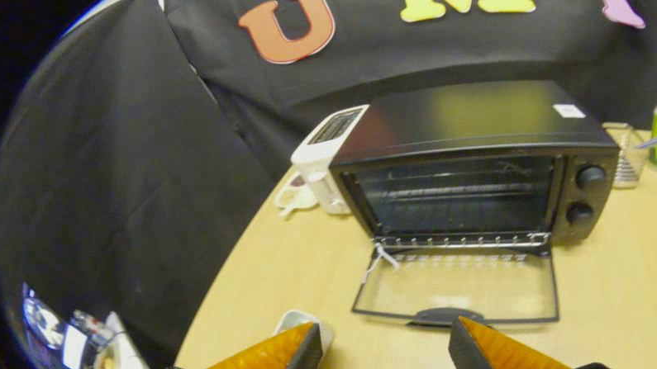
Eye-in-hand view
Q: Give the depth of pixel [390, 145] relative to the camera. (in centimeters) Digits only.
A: 31.3
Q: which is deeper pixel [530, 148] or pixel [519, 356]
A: pixel [530, 148]
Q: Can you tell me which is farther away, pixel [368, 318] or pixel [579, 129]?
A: pixel [368, 318]
